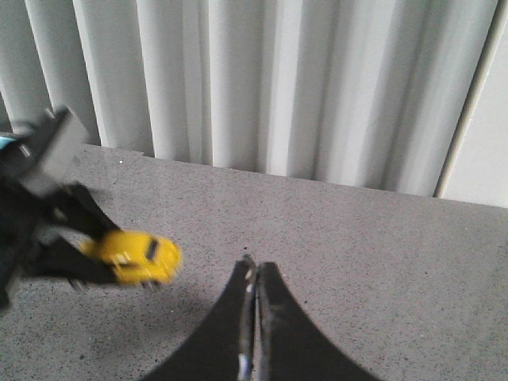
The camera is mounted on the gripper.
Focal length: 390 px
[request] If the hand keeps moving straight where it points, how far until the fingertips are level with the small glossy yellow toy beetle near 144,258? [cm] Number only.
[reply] 20.4
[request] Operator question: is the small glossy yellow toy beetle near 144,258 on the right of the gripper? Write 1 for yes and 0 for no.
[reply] 0
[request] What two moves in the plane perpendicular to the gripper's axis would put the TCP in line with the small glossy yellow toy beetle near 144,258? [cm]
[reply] 9.8 left and 11.4 down
